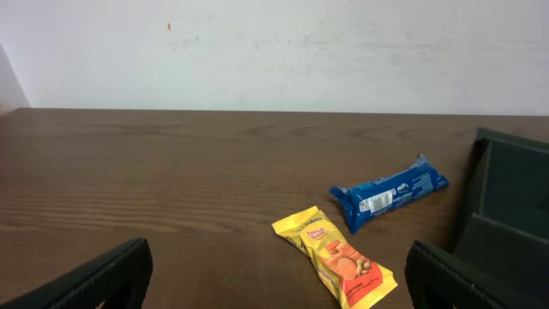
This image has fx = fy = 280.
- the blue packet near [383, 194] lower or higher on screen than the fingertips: higher
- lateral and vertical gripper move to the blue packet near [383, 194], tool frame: right by 12.4 cm and down by 10.9 cm
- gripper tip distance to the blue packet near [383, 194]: 25.7 cm
